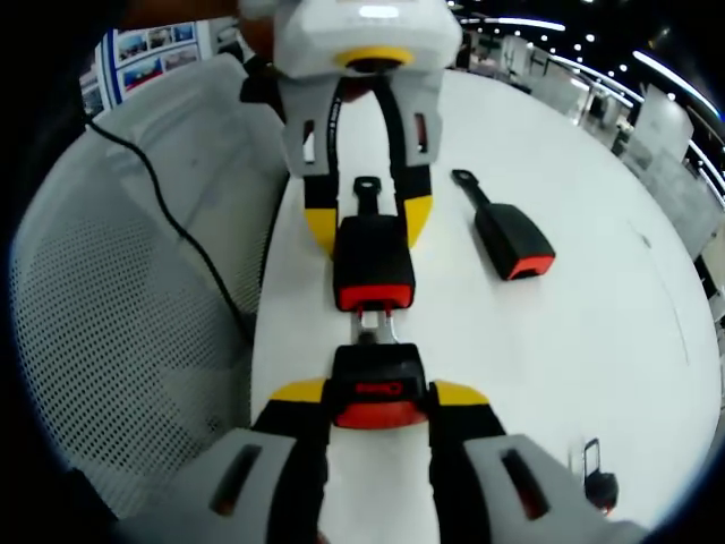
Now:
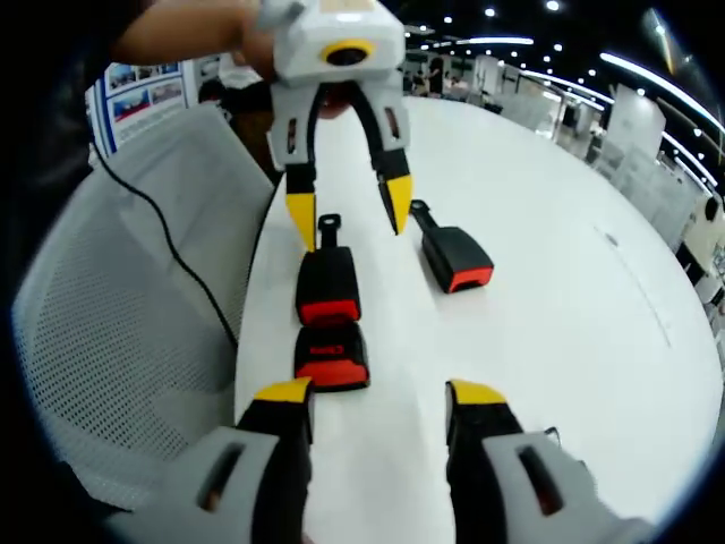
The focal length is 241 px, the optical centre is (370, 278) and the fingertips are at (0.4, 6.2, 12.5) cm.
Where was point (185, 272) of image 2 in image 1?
[191, 246]
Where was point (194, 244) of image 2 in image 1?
[206, 212]
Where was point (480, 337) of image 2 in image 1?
[537, 333]
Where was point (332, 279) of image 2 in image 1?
[377, 258]
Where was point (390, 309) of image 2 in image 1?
[441, 294]
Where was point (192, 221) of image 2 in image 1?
[202, 185]
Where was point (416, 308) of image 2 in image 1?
[471, 295]
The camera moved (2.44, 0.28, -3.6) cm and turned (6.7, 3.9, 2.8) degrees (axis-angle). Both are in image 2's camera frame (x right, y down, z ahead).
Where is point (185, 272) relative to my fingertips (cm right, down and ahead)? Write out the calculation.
Match in image 1: (191, 246)
Lens distortion: too large to triangulate
Depth ≈ 17.2 cm
Right of the camera ≈ -16.9 cm
Down from the camera ≈ -0.6 cm
Offset = (right, down, depth) − fingertips = (-16.9, -0.6, 17.2) − (0.4, 6.2, 12.5) = (-17.3, -6.8, 4.7) cm
If I closed now, would that point be between the fingertips? no
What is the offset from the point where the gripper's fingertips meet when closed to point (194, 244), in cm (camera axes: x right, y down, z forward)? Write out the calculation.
Match in image 1: (206, 212)
Lens distortion: too large to triangulate
Depth ≈ 18.9 cm
Right of the camera ≈ -17.4 cm
Down from the camera ≈ -3.4 cm
Offset = (right, down, depth) − fingertips = (-17.4, -3.4, 18.9) − (0.4, 6.2, 12.5) = (-17.8, -9.6, 6.4) cm
If I closed now, would that point be between the fingertips? no
